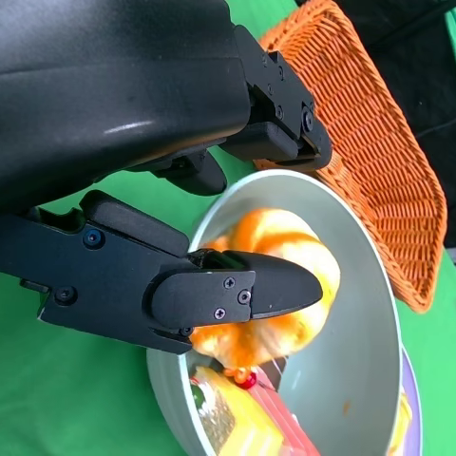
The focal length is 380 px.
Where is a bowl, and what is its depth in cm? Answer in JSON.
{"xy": [340, 385], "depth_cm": 29.3}
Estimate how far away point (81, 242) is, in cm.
9.4
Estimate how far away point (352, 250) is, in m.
0.296
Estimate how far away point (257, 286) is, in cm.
12.6
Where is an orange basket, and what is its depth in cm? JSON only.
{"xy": [380, 171], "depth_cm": 46.1}
